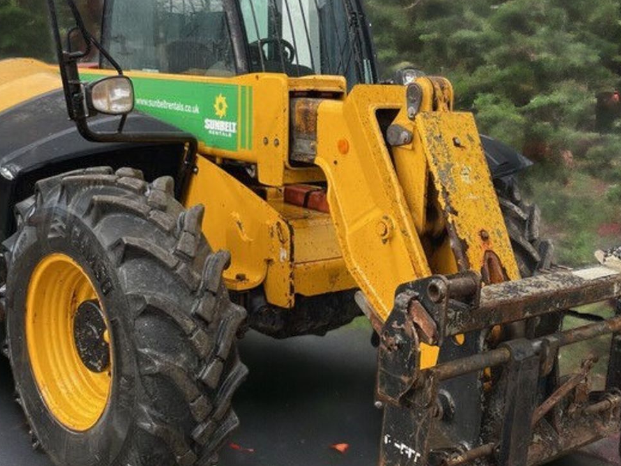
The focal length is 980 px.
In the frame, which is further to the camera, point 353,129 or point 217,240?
point 217,240

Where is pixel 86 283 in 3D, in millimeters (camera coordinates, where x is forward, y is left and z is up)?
(5101, 1114, -253)

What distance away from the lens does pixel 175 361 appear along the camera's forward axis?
4361mm

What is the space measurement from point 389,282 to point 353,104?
2.69ft

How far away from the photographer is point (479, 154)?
454cm

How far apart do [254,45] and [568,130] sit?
6792 mm

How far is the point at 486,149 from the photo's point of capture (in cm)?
601

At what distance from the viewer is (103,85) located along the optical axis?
4.88 m

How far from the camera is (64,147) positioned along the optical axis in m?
5.43

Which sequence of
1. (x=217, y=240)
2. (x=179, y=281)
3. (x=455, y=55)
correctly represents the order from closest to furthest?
(x=179, y=281)
(x=217, y=240)
(x=455, y=55)

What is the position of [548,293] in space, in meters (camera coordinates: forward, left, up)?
(4.22, -1.04, -0.27)

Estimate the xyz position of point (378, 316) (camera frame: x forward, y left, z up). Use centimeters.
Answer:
(451, -31, -38)

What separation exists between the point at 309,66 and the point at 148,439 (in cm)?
221

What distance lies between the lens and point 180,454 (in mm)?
4473

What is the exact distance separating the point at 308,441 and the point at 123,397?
1447 mm

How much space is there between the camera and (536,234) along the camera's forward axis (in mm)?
5410

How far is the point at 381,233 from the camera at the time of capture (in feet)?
14.5

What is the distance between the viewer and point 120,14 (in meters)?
5.92

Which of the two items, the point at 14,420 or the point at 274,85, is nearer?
the point at 274,85

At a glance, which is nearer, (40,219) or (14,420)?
(40,219)

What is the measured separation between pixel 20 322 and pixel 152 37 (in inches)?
67.5

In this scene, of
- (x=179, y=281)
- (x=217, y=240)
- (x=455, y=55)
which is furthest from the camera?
(x=455, y=55)

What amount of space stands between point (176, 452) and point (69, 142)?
6.19 feet
